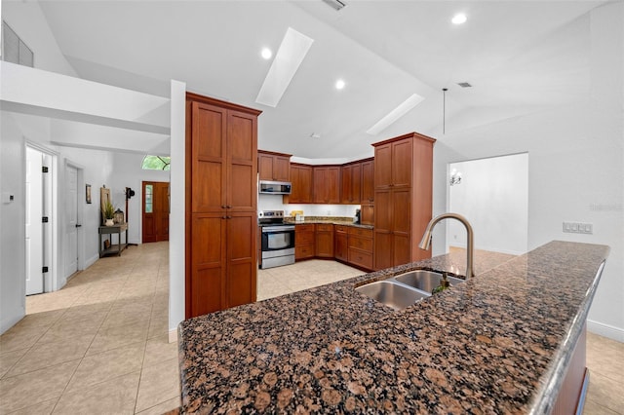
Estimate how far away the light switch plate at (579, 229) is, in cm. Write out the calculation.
Endpoints: (562, 227), (592, 229)
Actual size ~ 33.4 cm
Apparent size = sqrt((592 - 562)**2 + (229 - 227)**2) = 30 px
Focal length ~ 230 px
Distance = focal length * actual size / apparent size = 230 * 33.4 / 30 = 256.1 cm
